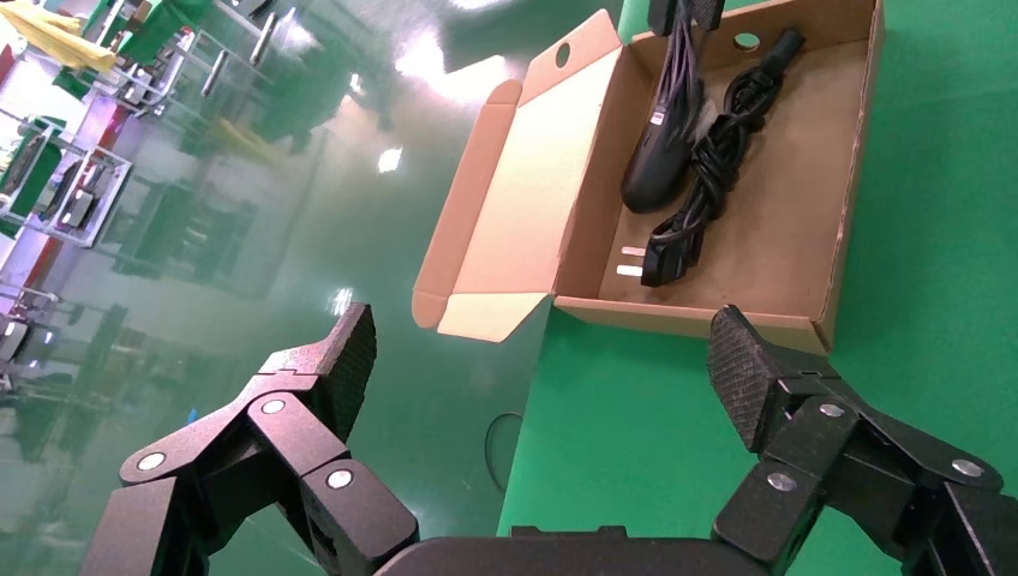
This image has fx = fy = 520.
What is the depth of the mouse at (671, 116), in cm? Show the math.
True size ~ 12.2 cm
Endpoints: (646, 212), (692, 39)
Apparent size = sqrt((692 - 646)**2 + (212 - 39)**2) = 179 px
Depth = focal length * true size / apparent size = 520 * 12.2 / 179 = 35.4 cm
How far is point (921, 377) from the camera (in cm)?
28.2
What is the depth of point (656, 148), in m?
0.383
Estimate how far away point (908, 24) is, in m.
0.348
